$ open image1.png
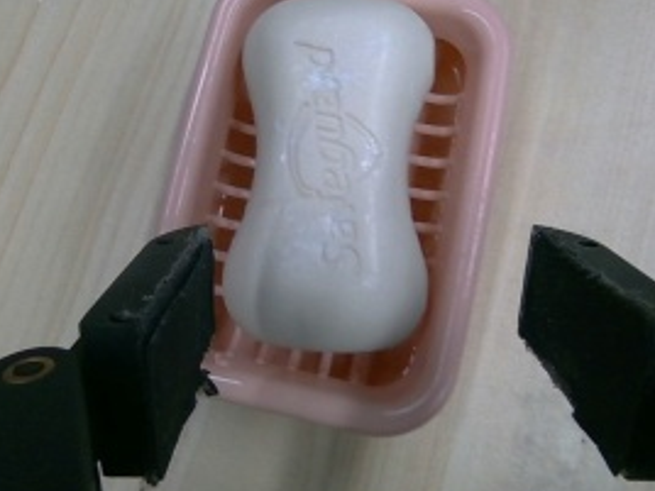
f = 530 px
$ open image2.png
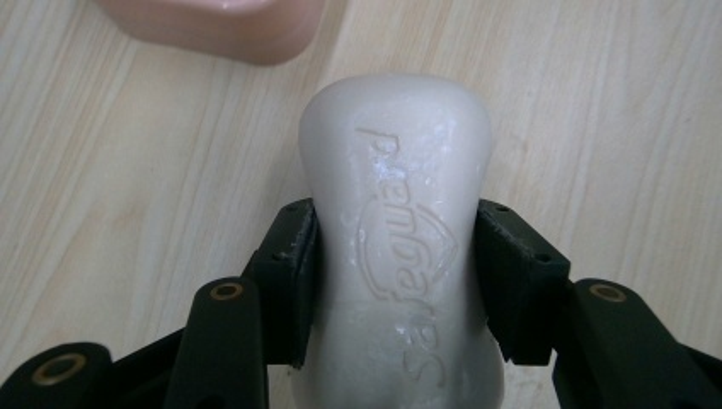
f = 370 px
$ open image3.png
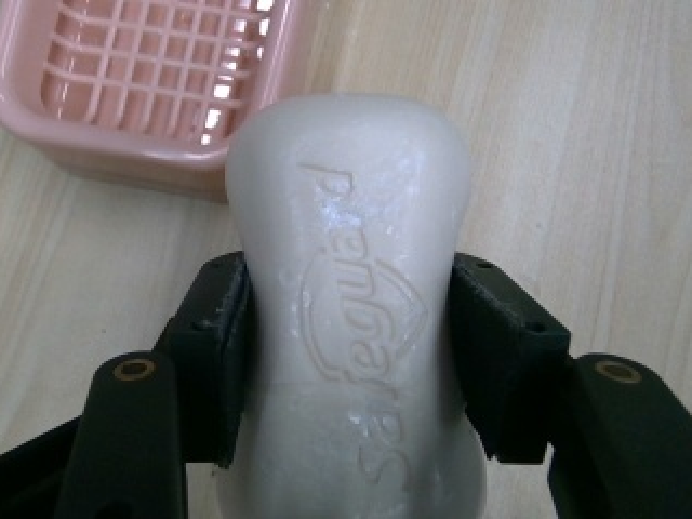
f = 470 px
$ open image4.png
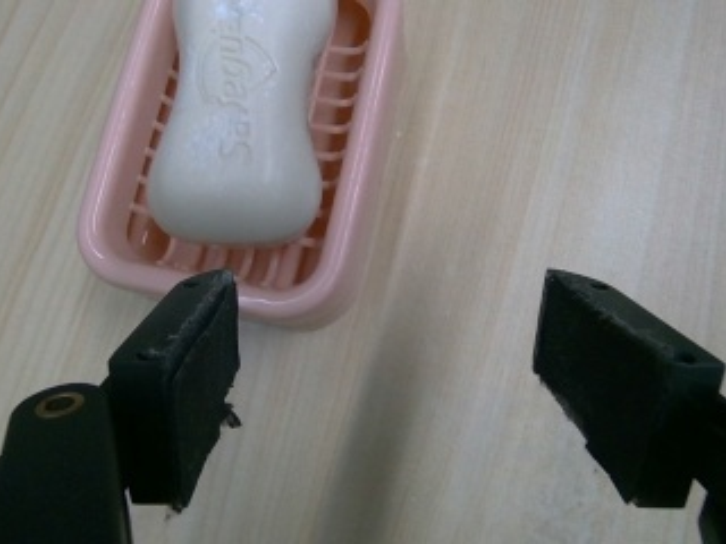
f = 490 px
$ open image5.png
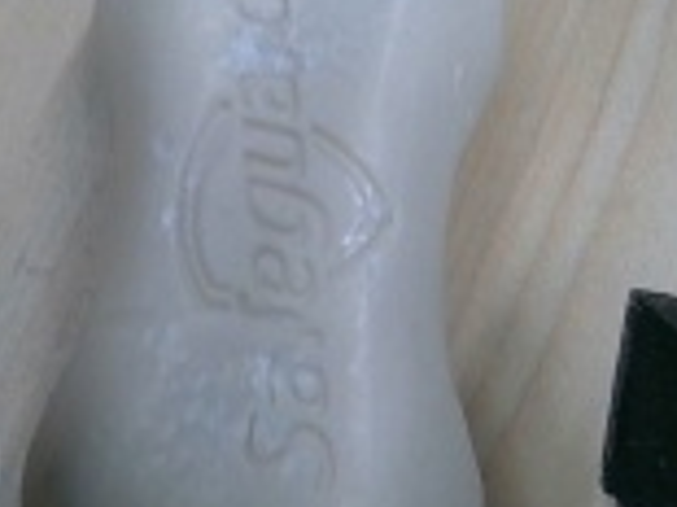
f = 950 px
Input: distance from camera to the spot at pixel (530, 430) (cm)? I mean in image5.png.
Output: 12.7cm
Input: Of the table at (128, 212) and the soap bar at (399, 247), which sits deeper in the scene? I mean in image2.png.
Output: the table
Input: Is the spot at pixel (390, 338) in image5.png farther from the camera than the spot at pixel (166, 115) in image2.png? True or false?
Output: false
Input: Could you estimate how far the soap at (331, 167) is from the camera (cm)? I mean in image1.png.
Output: 12.3cm
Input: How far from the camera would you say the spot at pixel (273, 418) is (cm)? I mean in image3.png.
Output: 7.1cm
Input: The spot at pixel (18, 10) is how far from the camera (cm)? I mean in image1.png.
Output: 18.6cm
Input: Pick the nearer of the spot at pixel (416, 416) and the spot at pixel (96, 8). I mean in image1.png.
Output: the spot at pixel (416, 416)
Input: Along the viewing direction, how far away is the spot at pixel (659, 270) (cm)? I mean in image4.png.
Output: 16.5cm
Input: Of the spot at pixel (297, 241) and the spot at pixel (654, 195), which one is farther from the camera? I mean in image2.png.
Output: the spot at pixel (654, 195)
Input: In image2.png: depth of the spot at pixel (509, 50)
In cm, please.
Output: 14.3cm
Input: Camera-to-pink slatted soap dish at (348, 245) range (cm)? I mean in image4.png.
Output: 14.1cm
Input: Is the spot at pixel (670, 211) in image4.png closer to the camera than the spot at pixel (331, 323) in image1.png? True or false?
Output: false
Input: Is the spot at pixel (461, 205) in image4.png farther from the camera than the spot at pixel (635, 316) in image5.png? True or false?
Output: true
